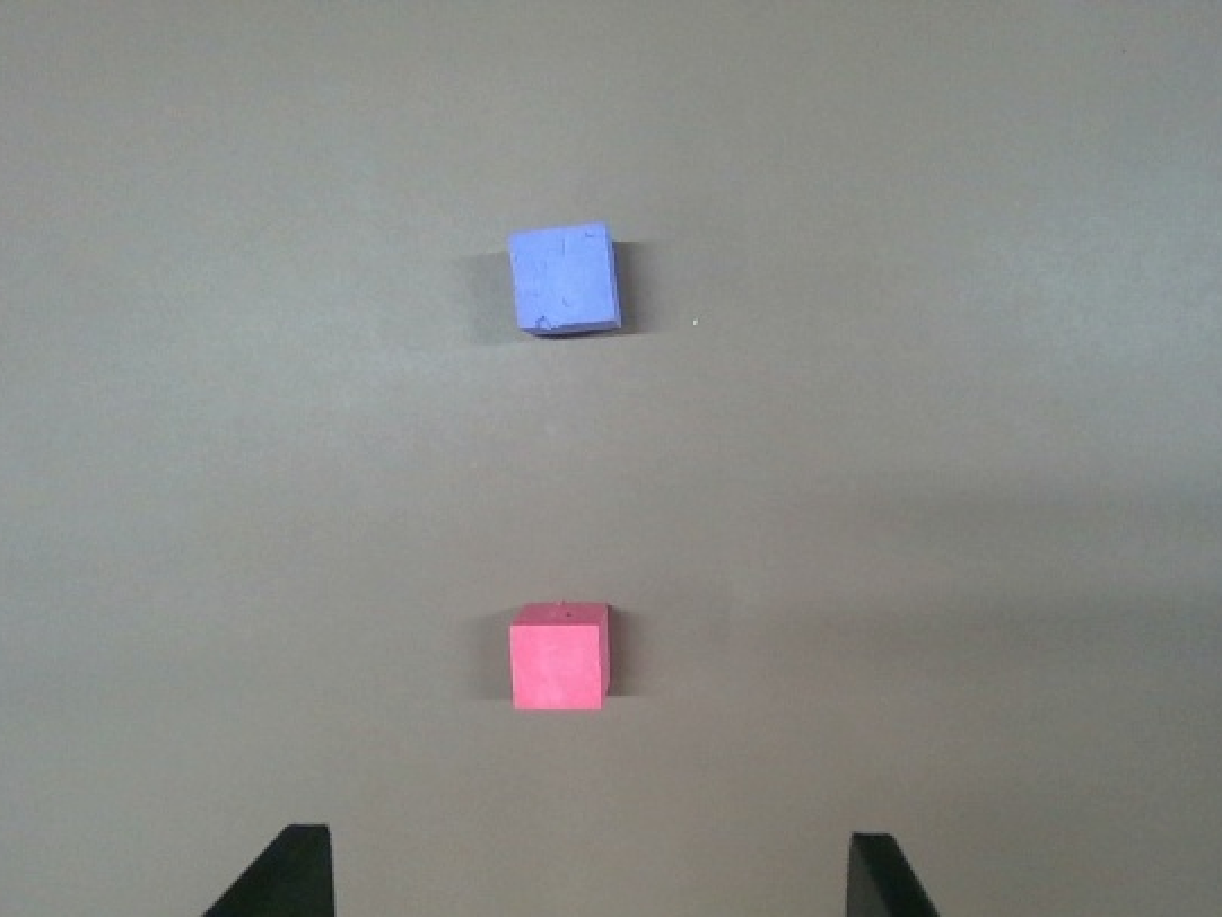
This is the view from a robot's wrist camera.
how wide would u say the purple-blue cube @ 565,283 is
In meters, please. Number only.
0.063
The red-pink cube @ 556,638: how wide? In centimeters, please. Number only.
6.5
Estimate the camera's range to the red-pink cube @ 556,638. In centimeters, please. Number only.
58.1
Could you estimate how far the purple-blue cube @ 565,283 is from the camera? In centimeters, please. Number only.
54.1
